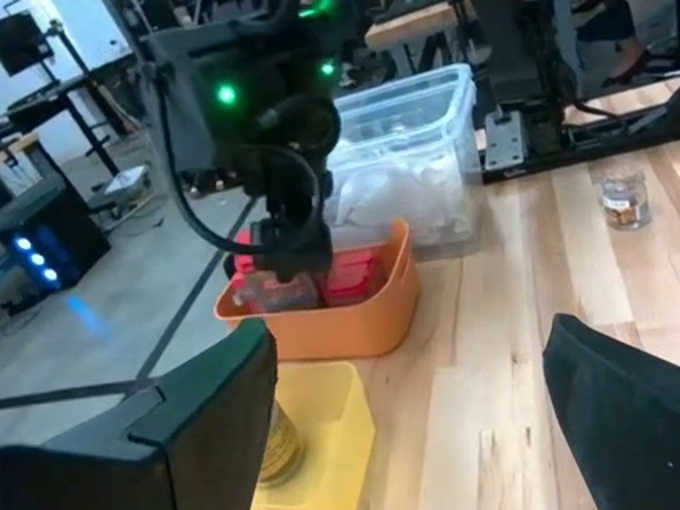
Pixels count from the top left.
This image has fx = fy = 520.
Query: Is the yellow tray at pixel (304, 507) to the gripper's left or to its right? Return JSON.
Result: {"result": "left"}
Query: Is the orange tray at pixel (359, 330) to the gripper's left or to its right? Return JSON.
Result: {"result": "left"}
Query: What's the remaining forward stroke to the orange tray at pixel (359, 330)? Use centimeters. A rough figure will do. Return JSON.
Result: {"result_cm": 36}
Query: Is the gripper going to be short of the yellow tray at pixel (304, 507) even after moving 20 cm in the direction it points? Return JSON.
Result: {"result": false}
